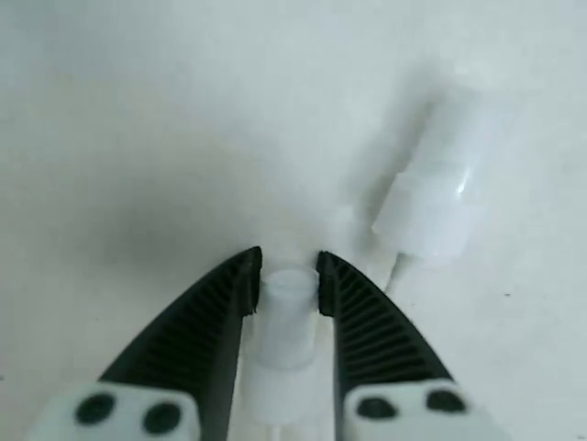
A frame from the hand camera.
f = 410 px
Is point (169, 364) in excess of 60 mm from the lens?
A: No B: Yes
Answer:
B: Yes
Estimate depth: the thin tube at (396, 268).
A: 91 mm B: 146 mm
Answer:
B: 146 mm
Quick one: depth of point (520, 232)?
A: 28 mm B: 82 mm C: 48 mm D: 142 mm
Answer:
D: 142 mm
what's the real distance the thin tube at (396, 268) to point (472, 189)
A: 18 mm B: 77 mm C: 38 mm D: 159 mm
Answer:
C: 38 mm
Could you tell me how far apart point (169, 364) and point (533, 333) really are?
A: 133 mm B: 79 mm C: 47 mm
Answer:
A: 133 mm
